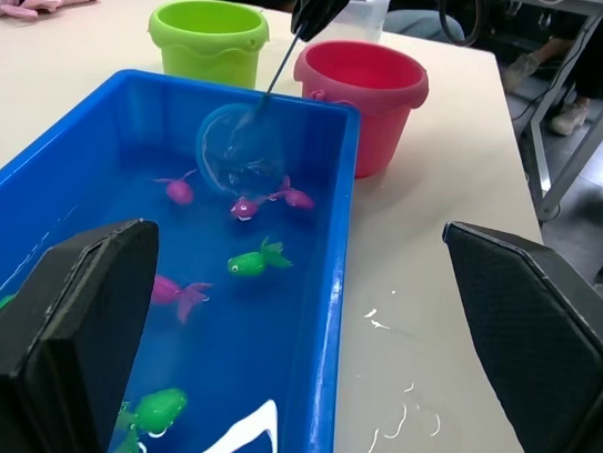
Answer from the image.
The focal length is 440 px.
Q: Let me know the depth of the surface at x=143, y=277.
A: ~87 mm
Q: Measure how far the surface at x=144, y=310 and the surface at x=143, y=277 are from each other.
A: ~7 mm
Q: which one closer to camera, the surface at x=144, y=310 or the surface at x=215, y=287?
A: the surface at x=144, y=310
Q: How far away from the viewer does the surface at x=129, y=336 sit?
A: ~79 mm
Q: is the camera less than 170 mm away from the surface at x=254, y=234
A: no
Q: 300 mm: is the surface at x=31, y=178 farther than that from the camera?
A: no
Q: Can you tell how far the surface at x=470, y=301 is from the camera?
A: ~94 mm
